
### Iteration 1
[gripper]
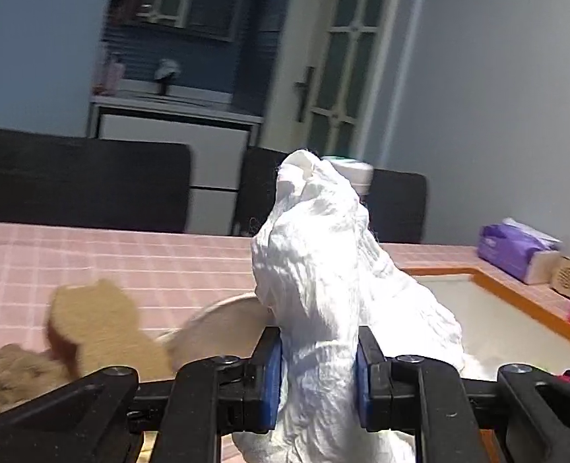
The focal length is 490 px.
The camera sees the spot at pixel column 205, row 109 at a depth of 2.16 m.
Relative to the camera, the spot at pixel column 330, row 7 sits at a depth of 2.01 m.
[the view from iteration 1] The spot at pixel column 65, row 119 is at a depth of 1.84 m.

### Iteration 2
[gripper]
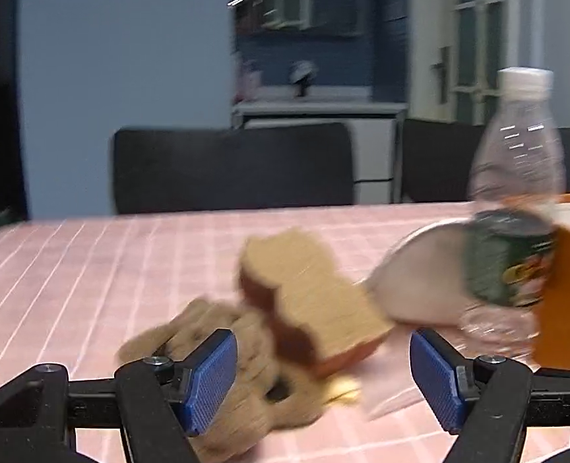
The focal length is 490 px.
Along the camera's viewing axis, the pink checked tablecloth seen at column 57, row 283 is 0.51 m out.
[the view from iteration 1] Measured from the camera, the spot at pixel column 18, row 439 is 0.07 m away.
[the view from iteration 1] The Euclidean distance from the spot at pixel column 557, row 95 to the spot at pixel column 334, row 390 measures 1.03 m.
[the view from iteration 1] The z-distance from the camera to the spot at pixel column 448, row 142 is 1.23 m.
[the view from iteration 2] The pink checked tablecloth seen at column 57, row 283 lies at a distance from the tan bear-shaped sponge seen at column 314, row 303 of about 0.33 m.
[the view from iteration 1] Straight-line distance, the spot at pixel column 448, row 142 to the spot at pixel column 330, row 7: 1.11 m.
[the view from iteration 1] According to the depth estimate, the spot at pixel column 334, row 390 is 0.12 m from the camera.
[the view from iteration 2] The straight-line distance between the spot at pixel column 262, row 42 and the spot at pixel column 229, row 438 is 2.49 m.
